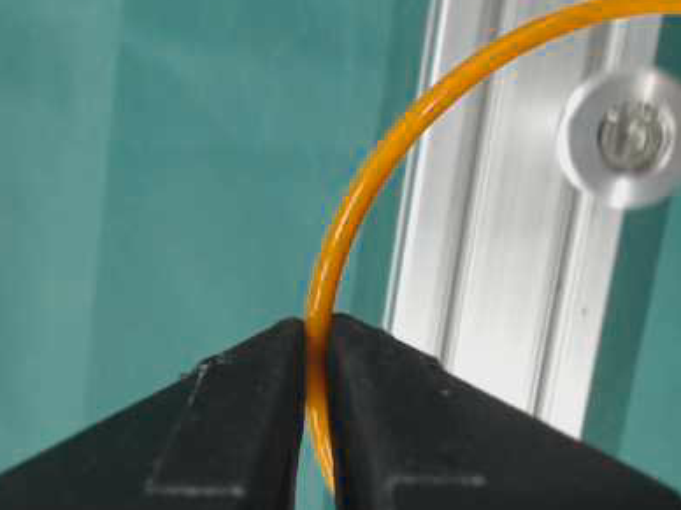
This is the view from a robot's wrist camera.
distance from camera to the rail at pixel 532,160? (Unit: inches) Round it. 12 inches
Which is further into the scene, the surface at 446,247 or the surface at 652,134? The surface at 446,247
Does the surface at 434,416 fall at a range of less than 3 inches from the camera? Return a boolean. False
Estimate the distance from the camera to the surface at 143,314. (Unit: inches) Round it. 13 inches
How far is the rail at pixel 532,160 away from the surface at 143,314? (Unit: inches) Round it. 5 inches
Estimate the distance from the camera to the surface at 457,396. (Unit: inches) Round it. 4 inches
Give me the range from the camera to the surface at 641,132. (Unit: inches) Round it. 10 inches
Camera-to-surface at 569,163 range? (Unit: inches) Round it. 11 inches
